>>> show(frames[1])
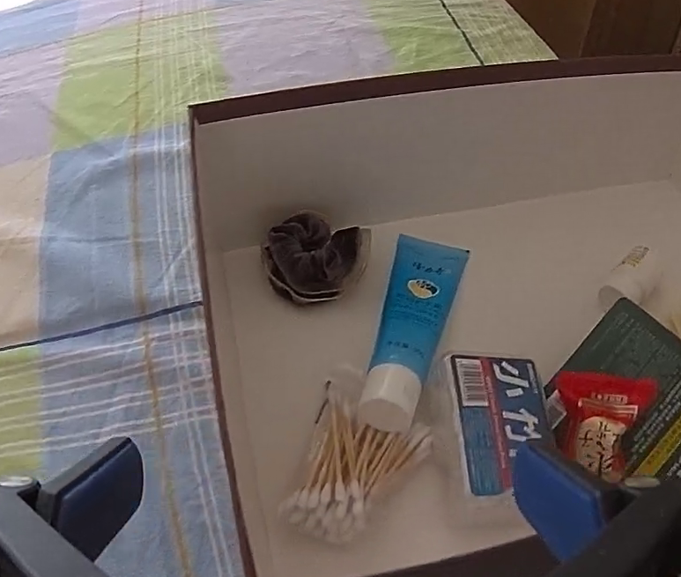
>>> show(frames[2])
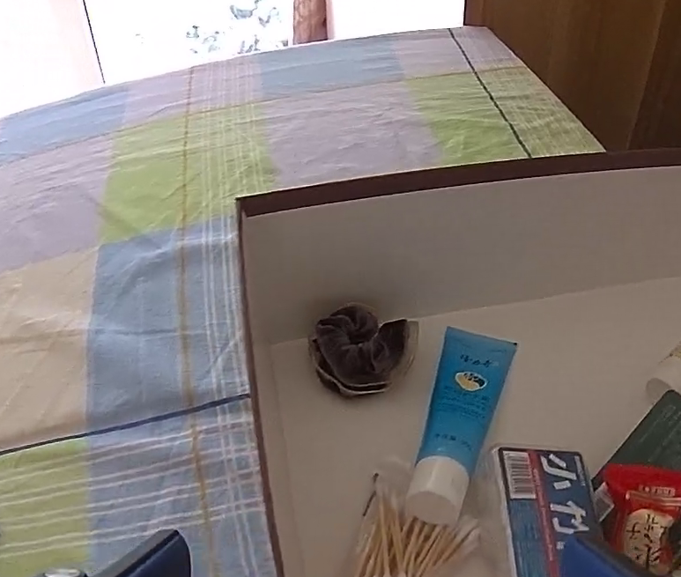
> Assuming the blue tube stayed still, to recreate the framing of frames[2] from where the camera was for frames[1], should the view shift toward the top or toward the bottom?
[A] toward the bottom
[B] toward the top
[B]
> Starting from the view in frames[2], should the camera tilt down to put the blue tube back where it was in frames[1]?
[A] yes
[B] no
[A]
